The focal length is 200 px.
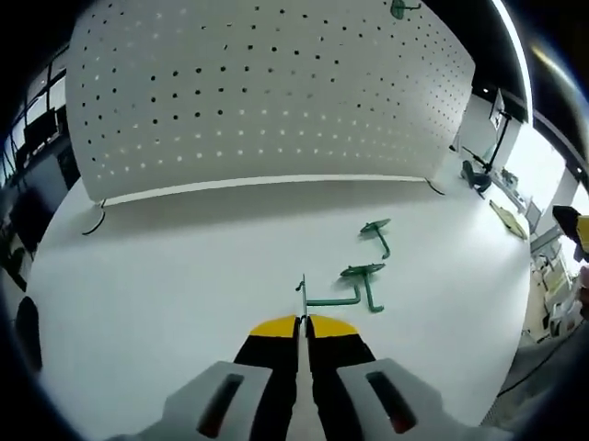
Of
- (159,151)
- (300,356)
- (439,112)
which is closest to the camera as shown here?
(300,356)

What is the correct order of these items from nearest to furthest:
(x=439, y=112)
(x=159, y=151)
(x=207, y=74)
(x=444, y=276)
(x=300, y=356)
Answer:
(x=300, y=356), (x=207, y=74), (x=159, y=151), (x=444, y=276), (x=439, y=112)

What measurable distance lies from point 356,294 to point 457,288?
0.156 m

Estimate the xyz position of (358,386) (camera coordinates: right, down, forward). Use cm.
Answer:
(2.0, 5.3, 4.6)

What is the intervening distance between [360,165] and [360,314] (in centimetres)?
24.3

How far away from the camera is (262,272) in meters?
0.165

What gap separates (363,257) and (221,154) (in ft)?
0.669

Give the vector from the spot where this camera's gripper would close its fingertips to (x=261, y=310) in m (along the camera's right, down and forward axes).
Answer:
(-0.027, 0.016, 0.015)

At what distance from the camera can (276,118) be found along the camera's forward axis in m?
0.206

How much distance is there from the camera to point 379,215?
25.9 cm

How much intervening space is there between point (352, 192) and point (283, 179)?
0.106 meters

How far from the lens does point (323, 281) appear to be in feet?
0.553

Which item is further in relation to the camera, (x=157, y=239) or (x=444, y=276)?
(x=444, y=276)

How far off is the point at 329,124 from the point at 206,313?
0.842ft

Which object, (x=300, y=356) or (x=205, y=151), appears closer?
(x=300, y=356)

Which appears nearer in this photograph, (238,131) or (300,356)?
(300,356)

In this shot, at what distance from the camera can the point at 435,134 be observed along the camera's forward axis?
1.016 ft

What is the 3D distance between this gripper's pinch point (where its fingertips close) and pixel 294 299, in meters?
0.028

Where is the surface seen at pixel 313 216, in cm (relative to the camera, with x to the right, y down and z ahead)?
(1.7, -1.0, 23.1)

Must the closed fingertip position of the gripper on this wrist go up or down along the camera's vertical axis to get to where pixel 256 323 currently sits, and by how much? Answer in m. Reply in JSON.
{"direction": "down", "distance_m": 0.024}

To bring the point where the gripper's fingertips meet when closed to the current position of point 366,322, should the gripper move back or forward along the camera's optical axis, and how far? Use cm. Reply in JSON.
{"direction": "forward", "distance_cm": 1.9}

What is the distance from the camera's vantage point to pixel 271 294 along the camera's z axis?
0.151 metres

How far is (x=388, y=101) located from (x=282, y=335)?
318mm

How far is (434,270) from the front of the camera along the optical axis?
19.8cm

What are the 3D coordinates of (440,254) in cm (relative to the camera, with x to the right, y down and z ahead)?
(20.2, 4.1, 22.3)

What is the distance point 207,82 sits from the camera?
0.144 metres

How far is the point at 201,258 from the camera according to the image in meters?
0.161
